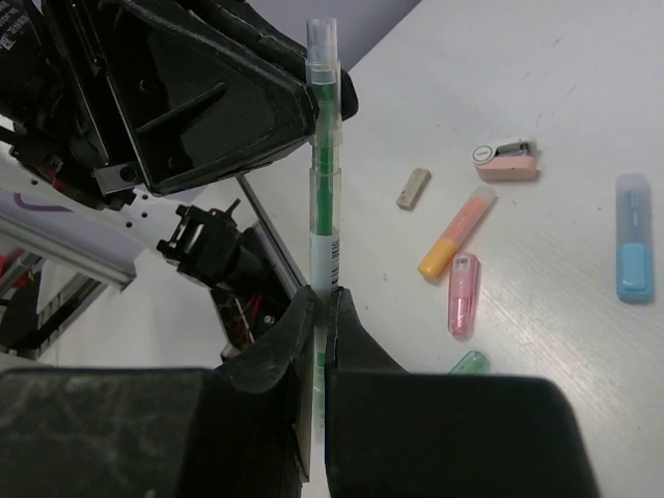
Query: Which is at a greater distance from the camera, the spot at pixel (291, 78) or the spot at pixel (640, 61)? Answer in a sentence.
Result: The spot at pixel (640, 61) sits farther back.
Query: What's the camera's distance to the spot at pixel (555, 263)? Tell me briefly.
Result: Looks like 371 mm.
Query: Which is farther out, the spot at pixel (640, 175) or the spot at pixel (614, 461)? Tell me briefly.
Result: Probably the spot at pixel (640, 175).
